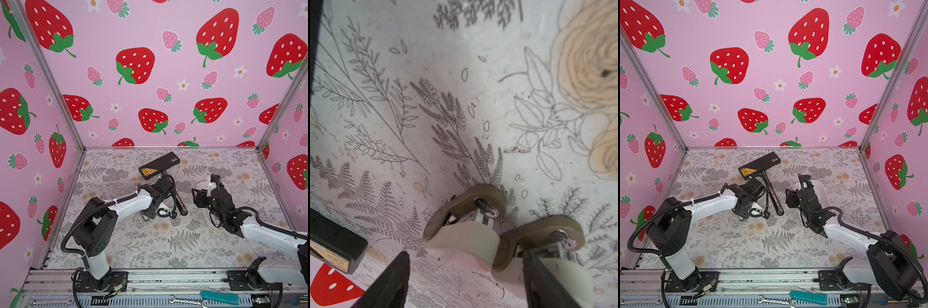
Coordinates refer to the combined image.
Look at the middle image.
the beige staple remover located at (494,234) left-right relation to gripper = Right.
